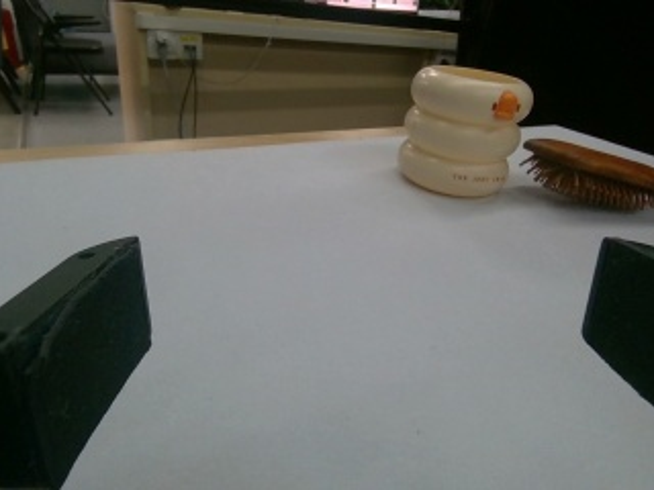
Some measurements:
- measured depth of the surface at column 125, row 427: 17 centimetres.
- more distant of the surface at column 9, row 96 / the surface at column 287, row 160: The surface at column 9, row 96.
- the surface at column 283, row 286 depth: 26 centimetres.
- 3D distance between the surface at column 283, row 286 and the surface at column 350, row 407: 9 centimetres.
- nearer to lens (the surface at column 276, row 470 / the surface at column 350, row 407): The surface at column 276, row 470.
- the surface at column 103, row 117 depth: 287 centimetres.
